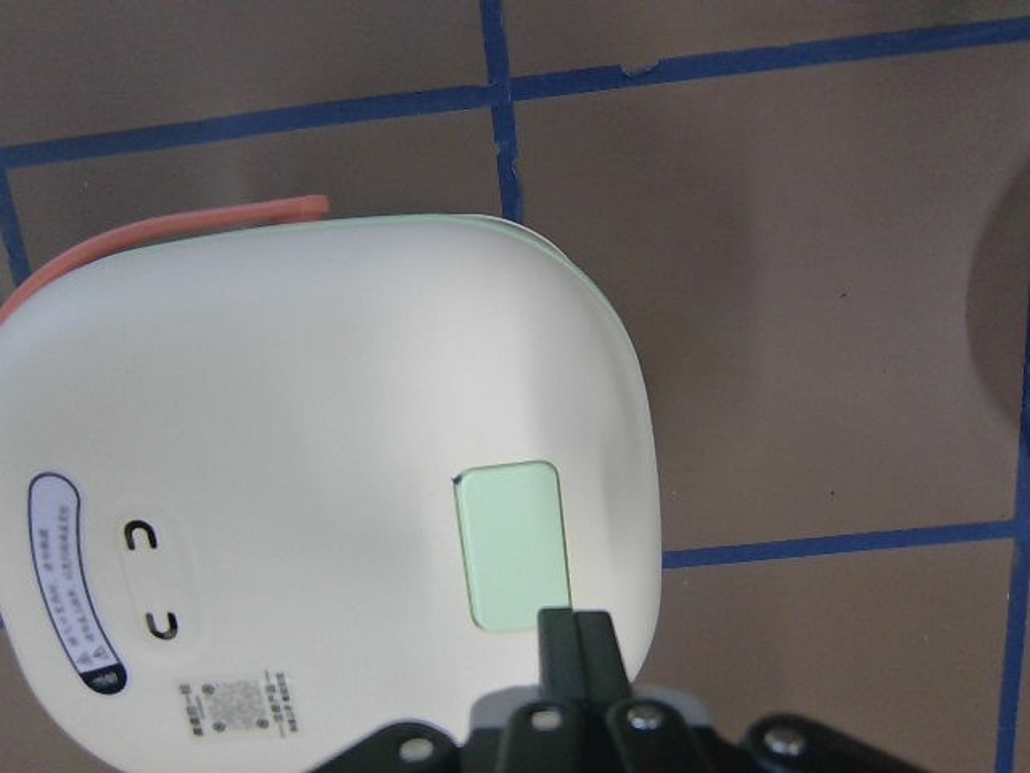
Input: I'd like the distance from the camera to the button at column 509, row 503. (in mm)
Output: I'd say 182 millimetres.
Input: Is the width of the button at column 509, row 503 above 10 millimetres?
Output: Yes
